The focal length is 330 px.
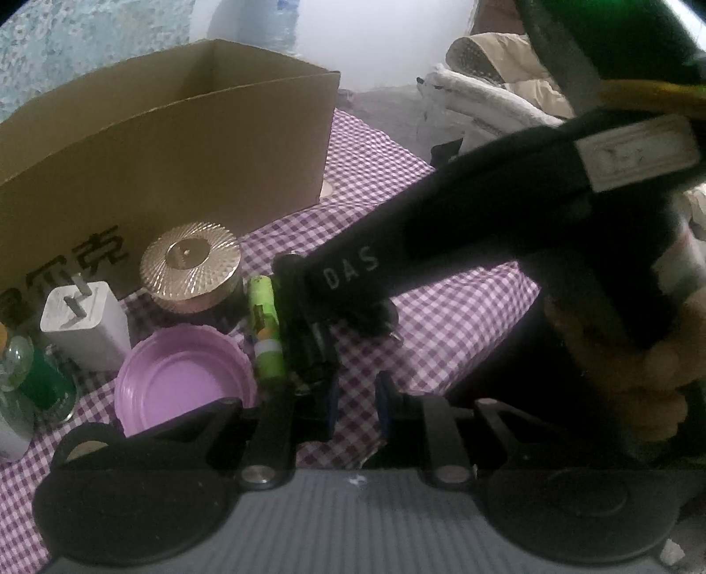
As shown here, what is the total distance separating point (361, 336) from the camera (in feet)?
0.65

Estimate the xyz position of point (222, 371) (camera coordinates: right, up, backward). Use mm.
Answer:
(-72, -38, -164)

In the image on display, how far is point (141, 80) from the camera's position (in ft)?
0.76

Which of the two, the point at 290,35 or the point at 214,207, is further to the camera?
the point at 290,35

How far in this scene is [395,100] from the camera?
197.2 centimetres

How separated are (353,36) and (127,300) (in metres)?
2.08

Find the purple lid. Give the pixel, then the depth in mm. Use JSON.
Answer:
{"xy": [185, 384], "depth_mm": 156}

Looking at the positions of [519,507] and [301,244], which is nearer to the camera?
[519,507]

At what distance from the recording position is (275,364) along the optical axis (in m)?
0.16

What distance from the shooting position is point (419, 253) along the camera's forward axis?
2.71 inches

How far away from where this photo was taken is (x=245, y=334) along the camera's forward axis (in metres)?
0.18

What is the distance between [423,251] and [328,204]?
221 mm

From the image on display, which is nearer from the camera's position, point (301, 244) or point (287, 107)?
point (287, 107)

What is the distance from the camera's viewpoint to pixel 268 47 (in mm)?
1088

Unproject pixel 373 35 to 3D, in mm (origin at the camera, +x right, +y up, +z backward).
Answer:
(104, 1684, -1612)

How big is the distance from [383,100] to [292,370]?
7.380ft

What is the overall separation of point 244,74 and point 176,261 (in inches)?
8.61

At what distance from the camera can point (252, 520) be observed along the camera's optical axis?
45 mm
